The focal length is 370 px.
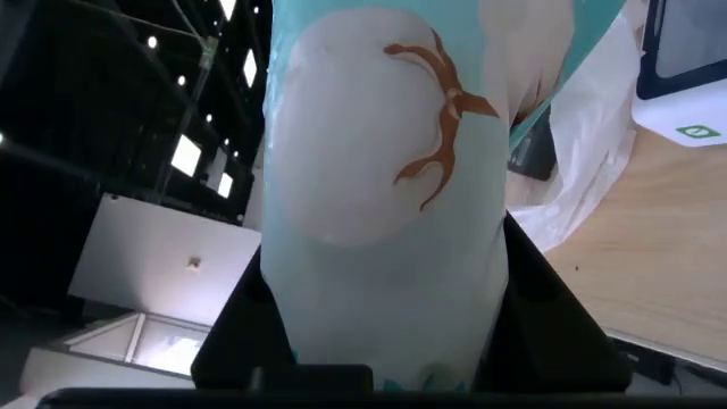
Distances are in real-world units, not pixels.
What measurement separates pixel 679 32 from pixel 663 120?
0.179 feet

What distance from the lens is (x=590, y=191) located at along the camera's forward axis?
0.333 meters

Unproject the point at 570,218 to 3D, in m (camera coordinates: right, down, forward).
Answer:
(0.201, 0.013, 0.356)

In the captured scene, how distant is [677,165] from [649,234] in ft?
0.174

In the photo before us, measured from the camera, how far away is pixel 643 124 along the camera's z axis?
0.256 m

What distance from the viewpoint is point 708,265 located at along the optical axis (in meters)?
0.230

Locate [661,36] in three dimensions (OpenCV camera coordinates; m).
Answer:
(0.187, -0.105, 0.230)

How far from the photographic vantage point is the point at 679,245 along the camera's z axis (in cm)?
25.1

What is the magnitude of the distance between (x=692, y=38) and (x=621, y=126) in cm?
9.9

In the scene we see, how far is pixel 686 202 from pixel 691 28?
0.371ft

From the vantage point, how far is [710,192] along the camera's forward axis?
0.787 feet

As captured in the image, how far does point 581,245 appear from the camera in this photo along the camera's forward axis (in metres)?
0.345

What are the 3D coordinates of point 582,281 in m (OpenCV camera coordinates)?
(0.198, 0.069, 0.334)

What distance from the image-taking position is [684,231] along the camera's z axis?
250 mm

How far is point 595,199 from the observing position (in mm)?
333

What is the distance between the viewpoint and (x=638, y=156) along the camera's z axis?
30.0cm

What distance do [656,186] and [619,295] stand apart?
88 millimetres
